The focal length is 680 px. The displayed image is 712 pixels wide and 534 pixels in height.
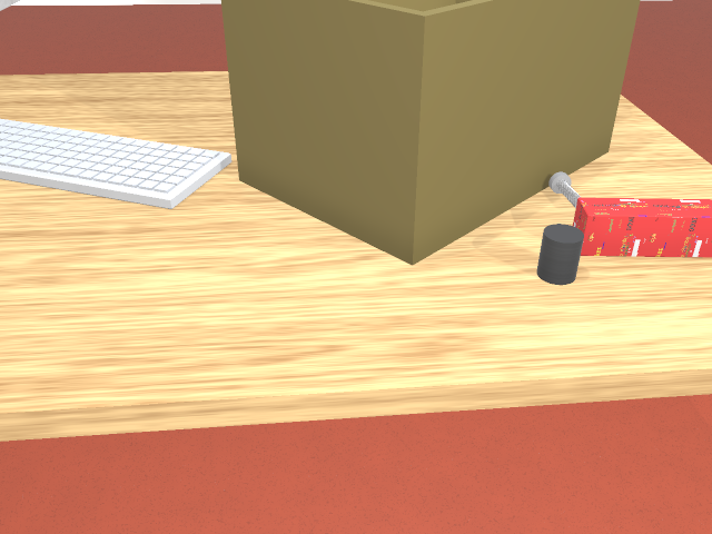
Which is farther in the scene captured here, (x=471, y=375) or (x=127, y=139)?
(x=127, y=139)

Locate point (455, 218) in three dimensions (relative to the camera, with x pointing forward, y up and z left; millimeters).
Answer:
(650, 46, -95)

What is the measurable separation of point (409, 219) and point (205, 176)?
278 mm

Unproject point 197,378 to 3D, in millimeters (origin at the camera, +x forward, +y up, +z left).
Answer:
(497, -81, 114)

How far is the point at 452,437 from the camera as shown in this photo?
4.526 feet

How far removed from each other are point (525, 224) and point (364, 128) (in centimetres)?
20.5

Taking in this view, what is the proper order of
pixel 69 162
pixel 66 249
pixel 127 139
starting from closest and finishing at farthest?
pixel 66 249 → pixel 69 162 → pixel 127 139

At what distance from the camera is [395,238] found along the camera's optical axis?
62.9 cm

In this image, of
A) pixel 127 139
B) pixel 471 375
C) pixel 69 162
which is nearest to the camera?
pixel 471 375

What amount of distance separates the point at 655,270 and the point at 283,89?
38.9cm

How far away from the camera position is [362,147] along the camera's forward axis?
2.014 feet

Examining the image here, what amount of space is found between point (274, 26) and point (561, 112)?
0.313m

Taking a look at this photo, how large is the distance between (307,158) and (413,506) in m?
0.795

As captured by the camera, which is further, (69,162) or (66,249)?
(69,162)

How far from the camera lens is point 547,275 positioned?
1.964 feet

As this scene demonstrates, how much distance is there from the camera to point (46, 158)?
2.596 ft

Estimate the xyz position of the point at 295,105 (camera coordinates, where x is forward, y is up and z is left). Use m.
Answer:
(0.658, 0.156, 0.058)

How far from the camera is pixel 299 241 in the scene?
0.664 m

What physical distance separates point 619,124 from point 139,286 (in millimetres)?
686

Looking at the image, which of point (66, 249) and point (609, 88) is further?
point (609, 88)

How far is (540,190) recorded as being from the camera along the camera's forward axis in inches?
29.82

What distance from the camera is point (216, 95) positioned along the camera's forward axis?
1.039 m

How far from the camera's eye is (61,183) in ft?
2.469
